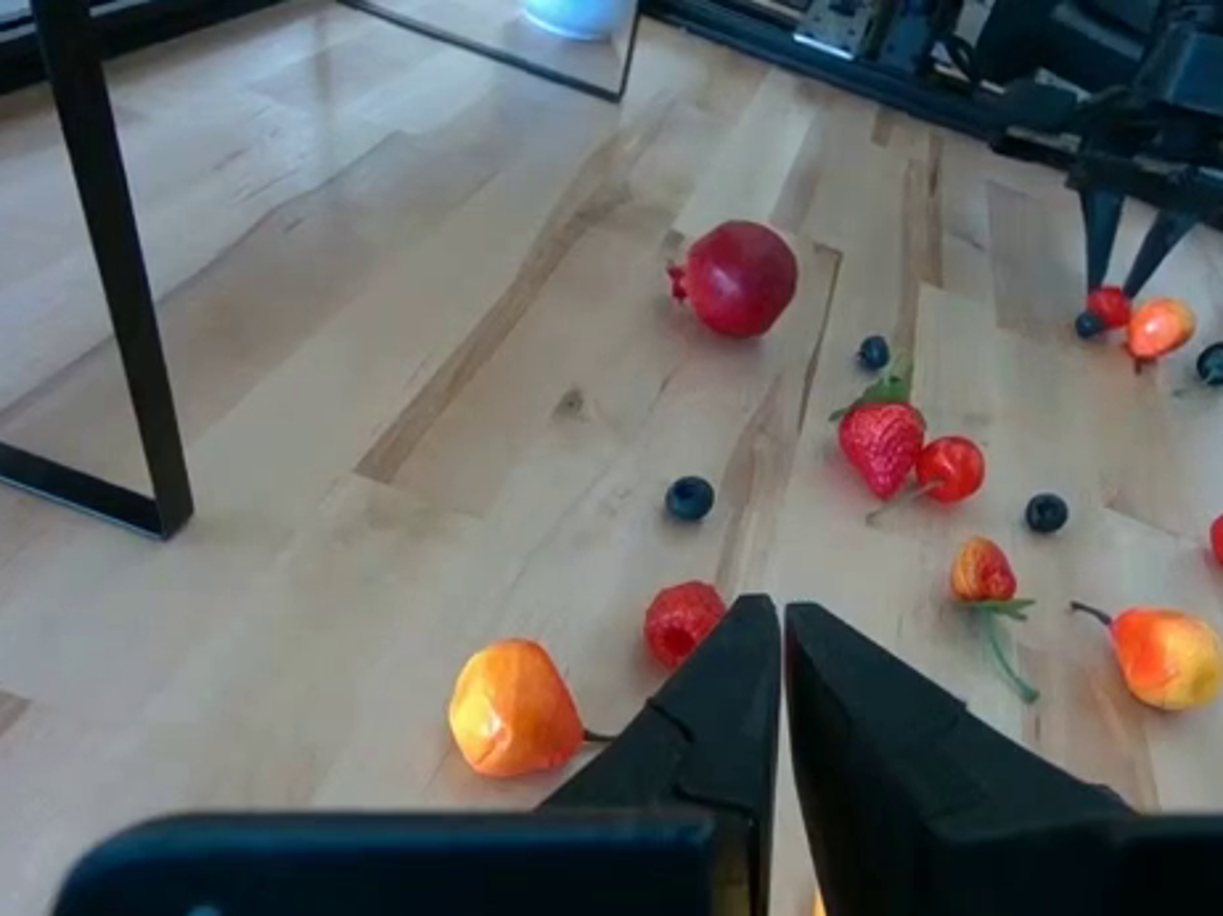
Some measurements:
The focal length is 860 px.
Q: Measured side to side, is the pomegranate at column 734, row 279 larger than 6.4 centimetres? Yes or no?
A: no
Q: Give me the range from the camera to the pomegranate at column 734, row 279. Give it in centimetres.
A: approximately 36.1 centimetres
